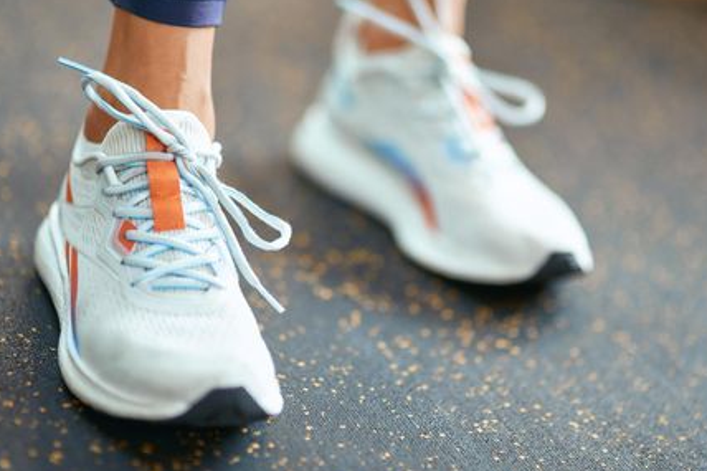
What's the spatial distance between the white sneaker at (157, 271) and the laced knot at (194, 194)?

6.2 cm

Which one is farther, camera-wise: the laced knot at (194, 194) or the shoe sole at (400, 207)?

the shoe sole

How much length does the laced knot at (194, 194) have?

20.4 cm

Need depth of the white sneaker at (157, 271) from the camera.

94.2 cm

The legging cuff at (167, 4) — depth?

97.0 cm

